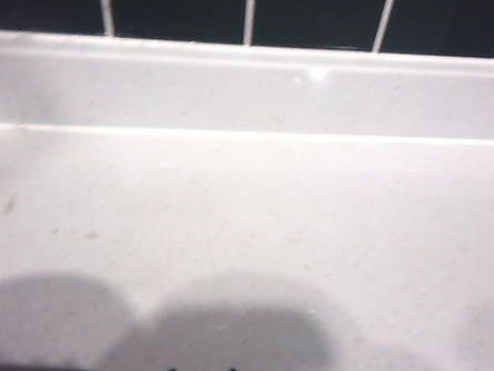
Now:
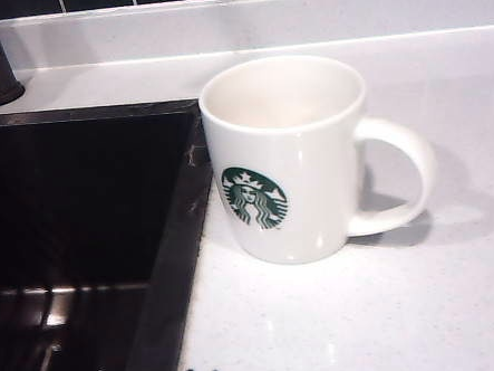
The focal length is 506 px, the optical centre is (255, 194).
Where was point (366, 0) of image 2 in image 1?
[255, 81]
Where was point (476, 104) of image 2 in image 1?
[420, 363]
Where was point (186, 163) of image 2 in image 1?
out of view
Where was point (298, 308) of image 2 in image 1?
out of view
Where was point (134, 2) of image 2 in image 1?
out of view
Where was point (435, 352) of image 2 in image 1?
out of view
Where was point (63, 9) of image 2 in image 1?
out of view
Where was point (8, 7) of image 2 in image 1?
out of view
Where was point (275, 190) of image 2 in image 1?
out of view
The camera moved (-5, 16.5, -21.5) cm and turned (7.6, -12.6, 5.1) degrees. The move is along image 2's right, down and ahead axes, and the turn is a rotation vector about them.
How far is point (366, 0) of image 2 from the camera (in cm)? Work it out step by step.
In image 1: (255, 81)
Lens distortion: small
With the camera's turn undone = (255, 81) rotated by (-7.6, 12.6, -5.1) degrees = (360, 144)
Shift in y = 144 - 0 = 144 px
Pixels from centre = 144 - 194 = -50 px
Depth = (focal length * move down - pixels from centre * move ahead) / shift = (506 * 16.5 - (-50) * (-21.5)) / 144 = (8349 - 1075) / 144 = 7274 / 144 = 50.5 cm
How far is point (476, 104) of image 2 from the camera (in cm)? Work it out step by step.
In image 1: (420, 363)
Lens distortion: small
With the camera's turn undone = (420, 363) rotated by (-7.6, 12.6, -5.1) degrees = (591, 442)
Shift in y = 442 - 104 = 338 px
Pixels from centre = 442 - 194 = 248 px
Depth = (focal length * move down - pixels from centre * move ahead) / shift = (506 * 16.5 - 248 * (-21.5)) / 338 = (8349 - (-5332)) / 338 = 13681 / 338 = 40.5 cm
